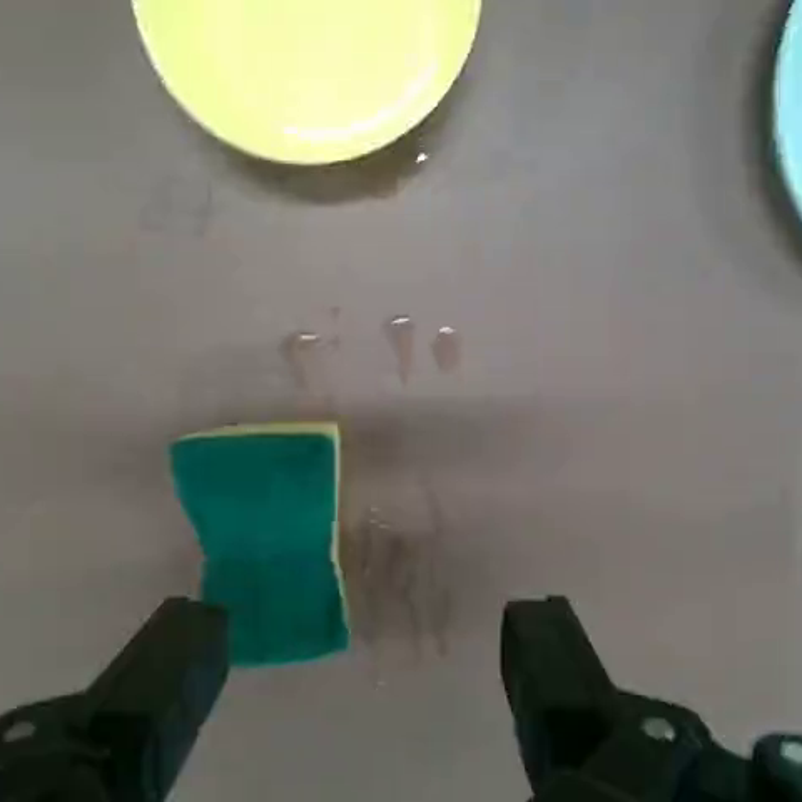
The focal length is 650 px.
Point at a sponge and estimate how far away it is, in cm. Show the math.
Location: (258, 485)
Edge pixels: (254, 427), (266, 662)
Span in the image = √((266 - 254)² + (662 - 427)²) = 235 px
Actual span ≈ 10.0 cm
Distance from the camera = focal length × actual span / span in the image = 650 × 10.0 / 235 = 27.7 cm
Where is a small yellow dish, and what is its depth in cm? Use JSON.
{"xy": [298, 82], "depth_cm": 25.9}
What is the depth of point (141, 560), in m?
0.299
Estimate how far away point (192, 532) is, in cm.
29.7
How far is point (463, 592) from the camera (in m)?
0.303
